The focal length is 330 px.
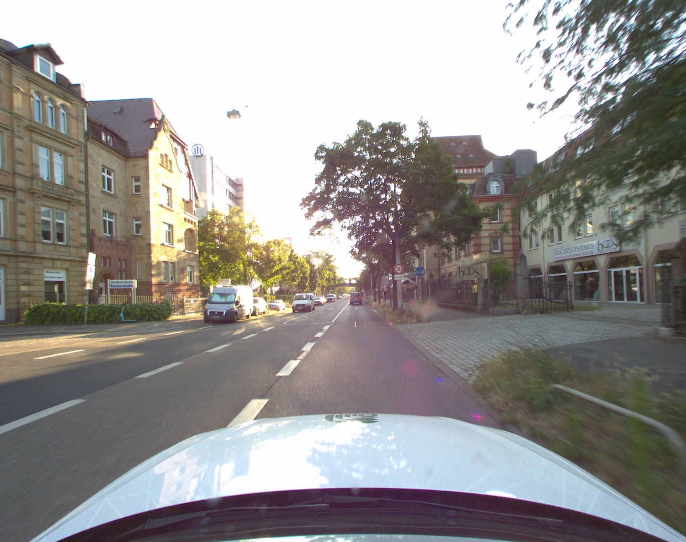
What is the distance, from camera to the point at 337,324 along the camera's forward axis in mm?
16236

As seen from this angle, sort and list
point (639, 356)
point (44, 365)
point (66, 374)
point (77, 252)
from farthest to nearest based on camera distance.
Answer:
point (77, 252), point (44, 365), point (66, 374), point (639, 356)

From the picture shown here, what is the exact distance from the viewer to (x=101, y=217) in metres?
25.7

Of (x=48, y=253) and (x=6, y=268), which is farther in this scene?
(x=48, y=253)

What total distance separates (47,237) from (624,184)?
104 feet

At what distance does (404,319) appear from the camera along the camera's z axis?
55.7ft

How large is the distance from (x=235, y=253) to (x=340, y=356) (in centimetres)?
4072

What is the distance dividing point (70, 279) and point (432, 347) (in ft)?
82.9

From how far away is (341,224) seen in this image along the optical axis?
27.0 metres

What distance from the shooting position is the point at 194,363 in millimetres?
7528

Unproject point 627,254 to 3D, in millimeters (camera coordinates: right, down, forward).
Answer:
(18357, -1034, 20854)

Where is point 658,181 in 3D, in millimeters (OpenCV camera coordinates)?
(6717, -1862, 6961)

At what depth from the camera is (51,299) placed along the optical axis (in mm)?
21779

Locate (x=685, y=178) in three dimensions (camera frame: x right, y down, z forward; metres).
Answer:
(6.53, -1.72, 6.22)

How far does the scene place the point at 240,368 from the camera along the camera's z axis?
6764mm

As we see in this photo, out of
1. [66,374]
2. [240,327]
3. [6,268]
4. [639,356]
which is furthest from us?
[6,268]

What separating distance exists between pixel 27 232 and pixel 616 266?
37870 mm

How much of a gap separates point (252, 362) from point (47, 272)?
22.4 m

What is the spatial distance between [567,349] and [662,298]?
2.50 meters

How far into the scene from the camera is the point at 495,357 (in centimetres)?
516

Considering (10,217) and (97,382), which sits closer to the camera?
(97,382)

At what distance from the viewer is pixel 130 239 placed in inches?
1109

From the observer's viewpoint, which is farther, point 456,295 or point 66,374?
point 456,295
